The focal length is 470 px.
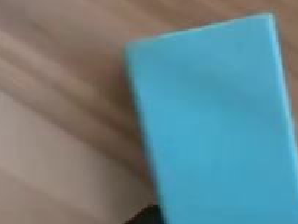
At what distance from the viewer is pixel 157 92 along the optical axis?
3.78 inches

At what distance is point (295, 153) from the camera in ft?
0.305

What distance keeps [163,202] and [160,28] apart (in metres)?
0.040

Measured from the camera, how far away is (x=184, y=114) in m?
0.096

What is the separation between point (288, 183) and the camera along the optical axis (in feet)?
0.303

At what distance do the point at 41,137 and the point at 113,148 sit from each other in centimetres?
1.7

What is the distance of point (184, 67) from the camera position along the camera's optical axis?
9.5cm

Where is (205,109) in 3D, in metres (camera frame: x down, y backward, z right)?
(0.000, -0.095, 0.012)

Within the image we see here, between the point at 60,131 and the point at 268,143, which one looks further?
the point at 60,131

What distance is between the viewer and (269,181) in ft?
0.305

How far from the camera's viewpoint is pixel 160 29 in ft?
0.357

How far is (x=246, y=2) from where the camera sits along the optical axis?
10.6 cm

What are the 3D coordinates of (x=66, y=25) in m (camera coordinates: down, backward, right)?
(-0.019, -0.112, -0.018)

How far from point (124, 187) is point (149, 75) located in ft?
0.103

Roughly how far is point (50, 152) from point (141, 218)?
1.23 inches

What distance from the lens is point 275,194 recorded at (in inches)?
3.65

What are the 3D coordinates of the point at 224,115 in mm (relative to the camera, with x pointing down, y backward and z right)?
(1, -94, 16)

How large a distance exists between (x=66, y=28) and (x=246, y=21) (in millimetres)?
42
